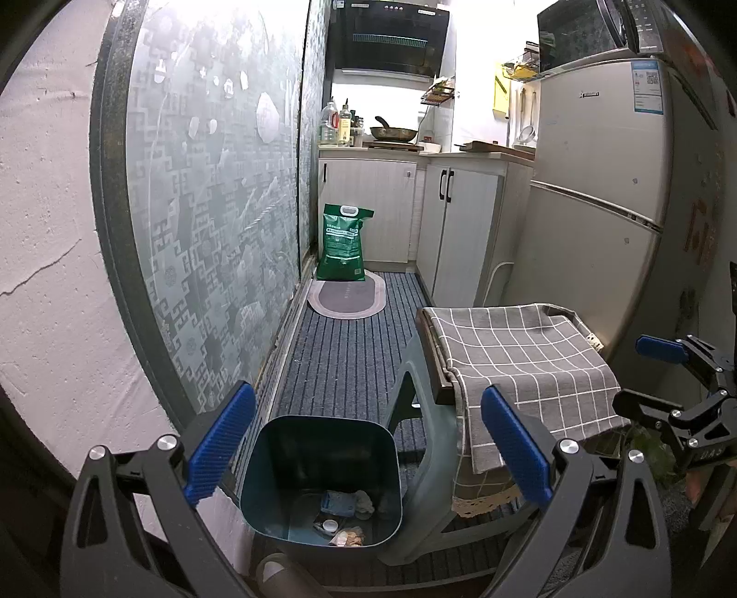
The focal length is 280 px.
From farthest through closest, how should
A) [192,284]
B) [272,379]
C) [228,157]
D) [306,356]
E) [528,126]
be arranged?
1. [528,126]
2. [306,356]
3. [272,379]
4. [228,157]
5. [192,284]

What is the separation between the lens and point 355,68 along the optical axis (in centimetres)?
145.0

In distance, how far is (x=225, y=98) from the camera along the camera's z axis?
1.163 ft

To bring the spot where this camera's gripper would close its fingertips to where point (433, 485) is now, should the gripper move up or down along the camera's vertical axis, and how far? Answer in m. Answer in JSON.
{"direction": "down", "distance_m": 0.187}

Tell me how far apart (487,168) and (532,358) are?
60.1 cm

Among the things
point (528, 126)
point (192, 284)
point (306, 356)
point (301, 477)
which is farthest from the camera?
point (528, 126)

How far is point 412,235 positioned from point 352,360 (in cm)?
91.0

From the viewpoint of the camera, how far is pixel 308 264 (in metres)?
1.469

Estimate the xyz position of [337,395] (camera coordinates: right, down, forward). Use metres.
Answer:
(-0.087, 0.283, 0.852)

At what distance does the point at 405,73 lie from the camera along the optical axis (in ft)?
4.818

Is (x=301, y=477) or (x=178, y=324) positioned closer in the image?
(x=178, y=324)

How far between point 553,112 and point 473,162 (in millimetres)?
377

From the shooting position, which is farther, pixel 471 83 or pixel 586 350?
pixel 471 83

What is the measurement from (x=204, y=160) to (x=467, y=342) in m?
0.485

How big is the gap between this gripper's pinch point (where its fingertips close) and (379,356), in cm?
91.1

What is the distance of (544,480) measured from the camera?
56 mm

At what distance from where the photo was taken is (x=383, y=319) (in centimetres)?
125.7

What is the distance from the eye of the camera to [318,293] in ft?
4.602

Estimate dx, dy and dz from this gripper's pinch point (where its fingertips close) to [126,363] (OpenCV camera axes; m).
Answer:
(-0.217, 0.019, 0.054)

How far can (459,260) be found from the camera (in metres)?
0.951

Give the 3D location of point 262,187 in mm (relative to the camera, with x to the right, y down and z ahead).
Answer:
(-263, -301, 646)

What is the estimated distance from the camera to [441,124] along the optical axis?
149.0cm

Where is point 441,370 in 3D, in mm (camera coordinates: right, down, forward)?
(86, 74, 310)

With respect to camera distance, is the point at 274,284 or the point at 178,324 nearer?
the point at 178,324

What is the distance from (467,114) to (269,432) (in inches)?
65.71

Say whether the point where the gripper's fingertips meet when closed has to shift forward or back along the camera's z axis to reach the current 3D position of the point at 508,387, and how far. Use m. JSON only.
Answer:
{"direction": "forward", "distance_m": 0.145}

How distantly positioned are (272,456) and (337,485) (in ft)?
0.641
